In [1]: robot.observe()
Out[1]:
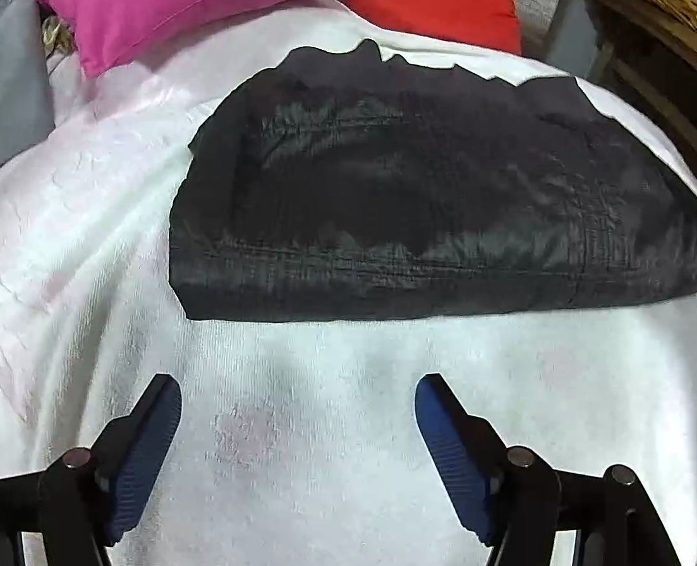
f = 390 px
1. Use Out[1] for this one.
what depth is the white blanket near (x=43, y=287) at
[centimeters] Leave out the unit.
21.3
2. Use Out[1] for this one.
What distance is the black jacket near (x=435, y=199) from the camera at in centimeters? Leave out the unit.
24.8
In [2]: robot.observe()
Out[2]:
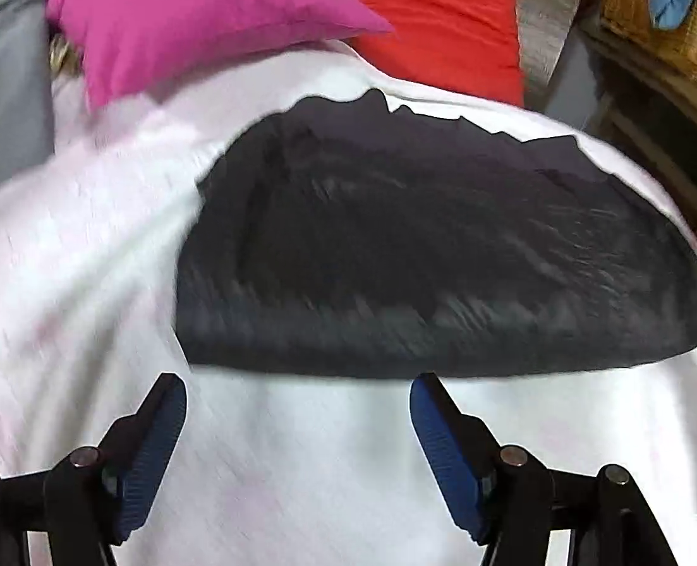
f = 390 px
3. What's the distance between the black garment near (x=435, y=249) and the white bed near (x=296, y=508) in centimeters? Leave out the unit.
18.2
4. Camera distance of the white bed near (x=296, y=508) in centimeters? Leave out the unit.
17.7
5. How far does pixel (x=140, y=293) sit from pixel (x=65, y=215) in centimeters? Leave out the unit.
13.7
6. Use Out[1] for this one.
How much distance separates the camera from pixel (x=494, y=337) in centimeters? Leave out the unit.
23.7
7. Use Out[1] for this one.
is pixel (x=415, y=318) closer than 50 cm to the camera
Yes
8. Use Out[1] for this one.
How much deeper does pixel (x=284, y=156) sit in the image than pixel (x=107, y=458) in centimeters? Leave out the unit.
18.4
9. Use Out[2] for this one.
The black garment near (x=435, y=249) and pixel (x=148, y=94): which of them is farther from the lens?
pixel (x=148, y=94)
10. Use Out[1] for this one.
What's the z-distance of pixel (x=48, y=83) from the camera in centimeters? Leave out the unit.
32.6
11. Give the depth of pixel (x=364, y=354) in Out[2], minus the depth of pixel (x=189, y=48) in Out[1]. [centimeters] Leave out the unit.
-18.5
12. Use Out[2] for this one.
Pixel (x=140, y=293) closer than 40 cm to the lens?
Yes
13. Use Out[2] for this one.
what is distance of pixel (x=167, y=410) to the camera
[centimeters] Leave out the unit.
9.2
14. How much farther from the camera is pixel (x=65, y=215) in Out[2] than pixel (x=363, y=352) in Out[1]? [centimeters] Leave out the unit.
5.4
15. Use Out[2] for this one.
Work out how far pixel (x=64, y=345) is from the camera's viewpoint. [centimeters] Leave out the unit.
19.9
